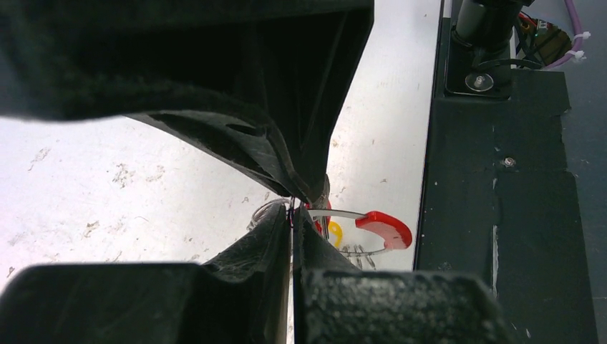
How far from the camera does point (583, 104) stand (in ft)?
1.086

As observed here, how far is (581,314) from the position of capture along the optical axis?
24.4 centimetres

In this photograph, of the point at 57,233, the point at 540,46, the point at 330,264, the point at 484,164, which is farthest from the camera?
the point at 540,46

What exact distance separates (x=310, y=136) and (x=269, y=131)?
4.3 centimetres

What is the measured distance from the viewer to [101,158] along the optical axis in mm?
401

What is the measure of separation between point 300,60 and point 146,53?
0.198 ft

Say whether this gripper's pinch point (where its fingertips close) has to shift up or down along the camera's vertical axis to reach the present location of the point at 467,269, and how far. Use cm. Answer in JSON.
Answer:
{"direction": "down", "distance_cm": 6.6}

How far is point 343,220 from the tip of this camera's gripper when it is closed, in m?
0.170

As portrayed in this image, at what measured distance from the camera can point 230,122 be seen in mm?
60

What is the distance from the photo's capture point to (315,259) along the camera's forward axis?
3.23 inches

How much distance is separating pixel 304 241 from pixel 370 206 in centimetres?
22.9

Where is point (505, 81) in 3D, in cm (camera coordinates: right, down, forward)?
(23.6, -10.9, 35.5)

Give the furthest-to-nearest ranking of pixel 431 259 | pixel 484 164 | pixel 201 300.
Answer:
1. pixel 484 164
2. pixel 431 259
3. pixel 201 300

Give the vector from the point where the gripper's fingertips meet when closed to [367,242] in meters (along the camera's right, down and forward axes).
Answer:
(0.068, 0.047, 0.148)

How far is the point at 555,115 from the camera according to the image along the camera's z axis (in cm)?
32.9

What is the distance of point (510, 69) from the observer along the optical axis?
0.361 meters

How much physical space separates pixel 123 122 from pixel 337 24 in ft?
1.412

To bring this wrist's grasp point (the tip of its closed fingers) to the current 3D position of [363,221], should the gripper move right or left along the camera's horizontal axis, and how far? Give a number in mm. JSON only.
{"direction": "right", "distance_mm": 38}

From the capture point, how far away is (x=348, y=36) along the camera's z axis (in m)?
0.099

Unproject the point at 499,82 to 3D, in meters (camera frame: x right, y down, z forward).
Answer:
(0.230, -0.109, 0.355)

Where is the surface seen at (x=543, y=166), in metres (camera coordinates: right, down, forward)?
(0.241, -0.009, 0.305)

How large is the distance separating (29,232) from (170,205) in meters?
0.176

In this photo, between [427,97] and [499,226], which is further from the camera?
[427,97]

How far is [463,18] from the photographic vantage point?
0.361m

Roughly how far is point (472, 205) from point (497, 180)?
38mm

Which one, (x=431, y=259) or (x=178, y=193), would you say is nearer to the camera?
(x=431, y=259)

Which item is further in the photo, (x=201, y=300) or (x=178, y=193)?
(x=178, y=193)
